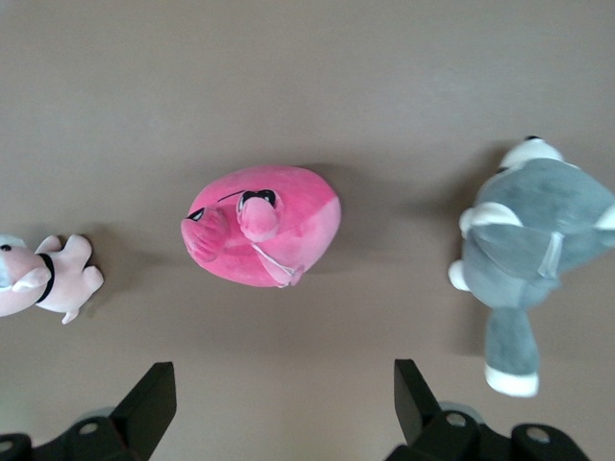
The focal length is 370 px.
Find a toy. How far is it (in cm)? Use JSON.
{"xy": [263, 237], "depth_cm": 34.1}
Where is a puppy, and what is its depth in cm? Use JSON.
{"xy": [40, 279], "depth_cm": 47.7}
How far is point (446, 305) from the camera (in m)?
0.51
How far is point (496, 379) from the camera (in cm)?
40.6
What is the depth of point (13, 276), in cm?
46.6
